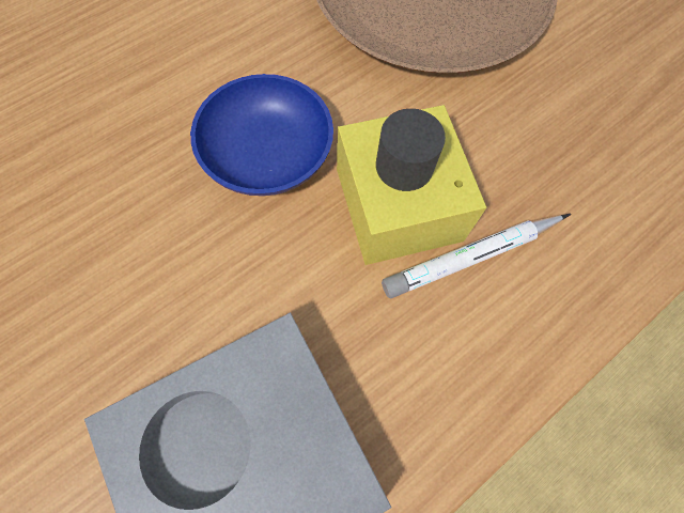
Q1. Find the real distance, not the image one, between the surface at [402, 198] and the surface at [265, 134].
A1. around 12.0 centimeters

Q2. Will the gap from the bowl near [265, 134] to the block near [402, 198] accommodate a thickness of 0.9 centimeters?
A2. no

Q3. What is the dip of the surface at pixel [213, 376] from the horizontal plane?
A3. around 0°

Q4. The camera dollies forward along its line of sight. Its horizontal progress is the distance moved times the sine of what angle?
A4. around 21°

